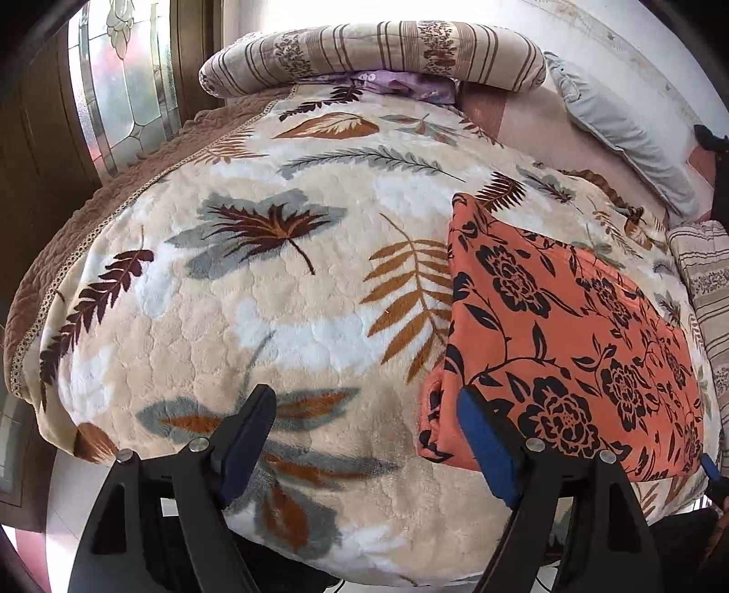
Which is further off, point (552, 511) or point (495, 518)? point (495, 518)
how far point (535, 402) from point (552, 511)
Use cm. 13.0 centimeters
What's the camera depth reading for point (576, 303), in cm? 22.1 centimeters
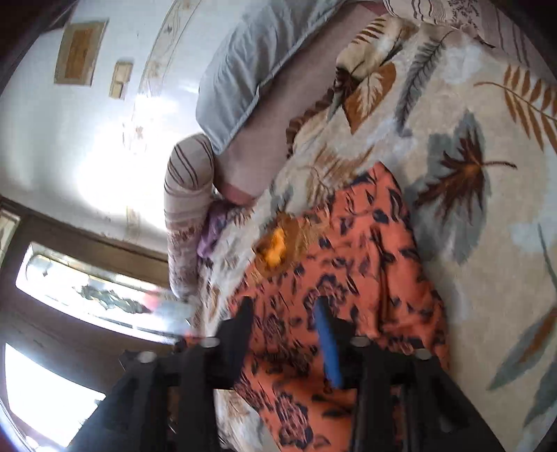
Which is further off, point (111, 217) or point (307, 347)? point (111, 217)
how far point (290, 192) from point (135, 191)
Use cm. 99.7 centimeters
What's the camera depth reading for point (135, 191), in cm? 96.7 centimeters
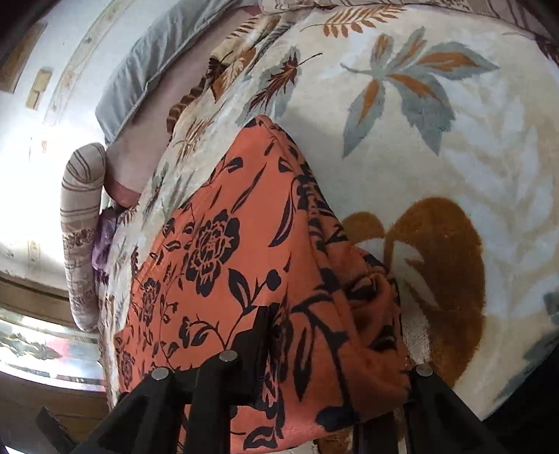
Which is further off, point (275, 212) or point (349, 362)? point (275, 212)
how far point (174, 123) from point (221, 292)
Use cm. 55.7 centimeters
What's the camera depth reading for point (119, 229), in cm? 62.4 centimeters
